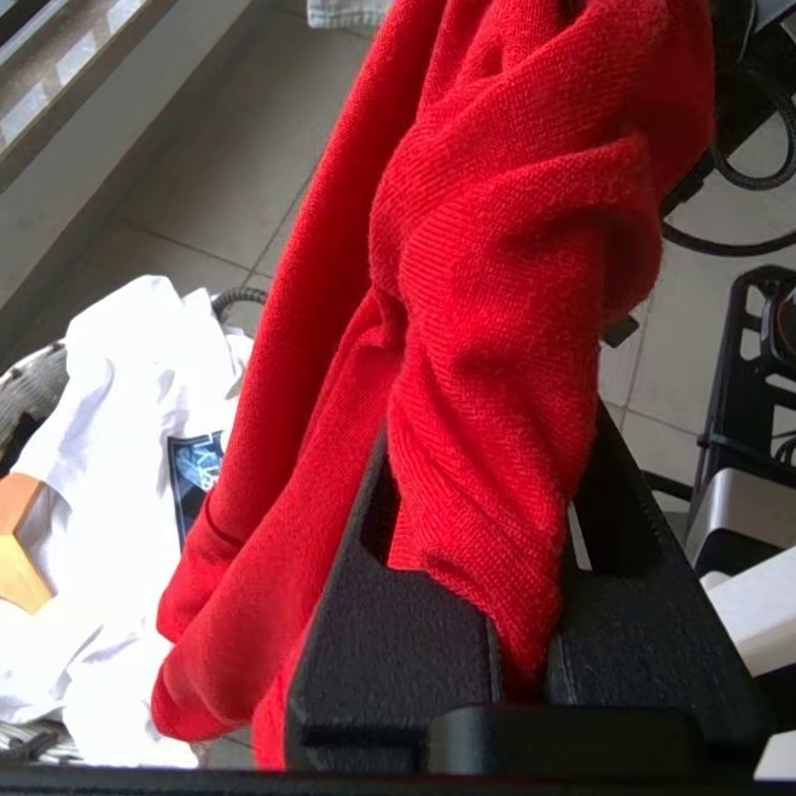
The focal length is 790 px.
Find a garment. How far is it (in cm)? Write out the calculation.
Position in the image: (122, 453)
Edge pixels: (72, 738), (133, 282)
Span in the image = sqrt((133 - 72)**2 + (738 - 282)**2) = 460 px
True span ~ 39.1 cm
Depth = focal length * true span / span in the image = 790 * 39.1 / 460 = 67.2 cm
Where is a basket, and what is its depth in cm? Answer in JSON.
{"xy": [25, 389], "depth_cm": 71.8}
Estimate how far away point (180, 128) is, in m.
1.337
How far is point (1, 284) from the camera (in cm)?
102.2
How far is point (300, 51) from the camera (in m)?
1.490
